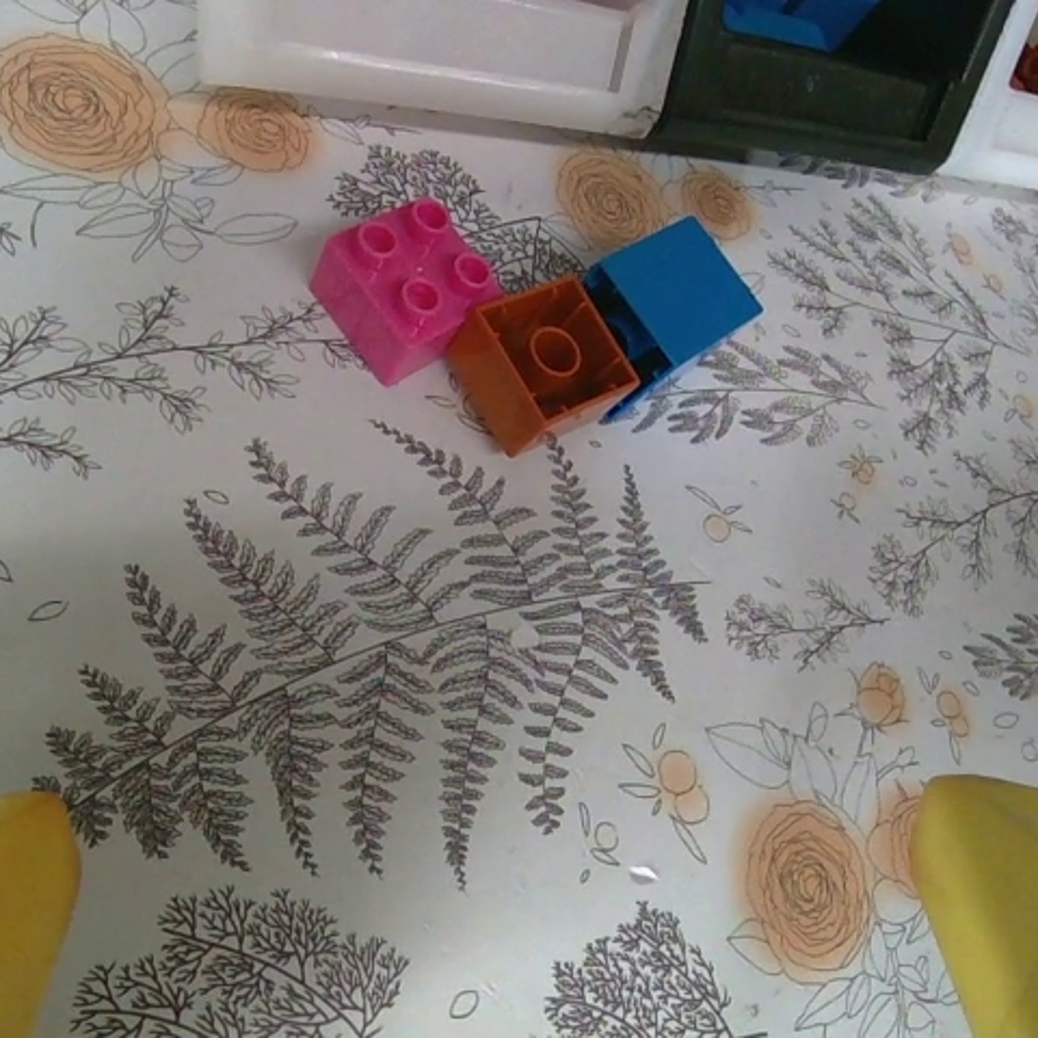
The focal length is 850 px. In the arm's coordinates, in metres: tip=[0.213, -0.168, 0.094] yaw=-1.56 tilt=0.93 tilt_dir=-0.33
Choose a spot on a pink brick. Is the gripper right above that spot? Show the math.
Pink brick: at (407, 286)
Spot straight below the gripper: (321, 853)
Error right in the picture ≈ 0.005 m
Error up in the picture ≈ 0.114 m
Picture right, in the arm's axes = (cos(yaw), sin(yaw)) = (cos(-1.56), sin(-1.56)) = (0.011, -1.000)
Picture up, in the arm's axes = (-sin(yaw), cos(yaw)) = (1.000, 0.011)
Move = error right * picture right + error up * picture up = 0.005 * (0.011, -1.000) + 0.114 * (1.000, 0.011) = (0.114, -0.004) m
Goal = tip + move = (0.213, -0.168) + (0.114, -0.004) = (0.327, -0.172) m
Distance to move = sqrt(0.114^2 + (-0.004)^2) = 0.114 m
Lined up (within 0.02 m)? 0.114 >= 0.02, so no
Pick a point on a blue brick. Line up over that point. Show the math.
Blue brick: at (675, 303)
Spot straight below the gripper: (321, 853)
Error right in the picture ≈ 0.070 m
Error up in the picture ≈ 0.123 m
Picture right, in the arm's axes = (cos(yaw), sin(yaw)) = (cos(-1.56), sin(-1.56)) = (0.011, -1.000)
Picture up, in the arm's axes = (-sin(yaw), cos(yaw)) = (1.000, 0.011)
Move = error right * picture right + error up * picture up = 0.070 * (0.011, -1.000) + 0.123 * (1.000, 0.011) = (0.124, -0.069) m
Goal = tip + move = (0.213, -0.168) + (0.124, -0.069) = (0.337, -0.237) m
Distance to move = sqrt(0.124^2 + (-0.069)^2) = 0.142 m
Lined up before moving (within 0.02 m)? 0.142 >= 0.02, so no
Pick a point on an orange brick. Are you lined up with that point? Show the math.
Orange brick: at (541, 364)
Spot straight below the gripper: (321, 853)
Error right in the picture ≈ 0.038 m
Error up in the picture ≈ 0.104 m
Picture right, in the arm's axes = (cos(yaw), sin(yaw)) = (cos(-1.56), sin(-1.56)) = (0.011, -1.000)
Picture up, in the arm's axes = (-sin(yaw), cos(yaw)) = (1.000, 0.011)
Move = error right * picture right + error up * picture up = 0.038 * (0.011, -1.000) + 0.104 * (1.000, 0.011) = (0.104, -0.037) m
Goal = tip + move = (0.213, -0.168) + (0.104, -0.037) = (0.317, -0.205) m
Distance to move = sqrt(0.104^2 + (-0.037)^2) = 0.110 m
Lined up (within 0.02 m)? 0.110 >= 0.02, so no
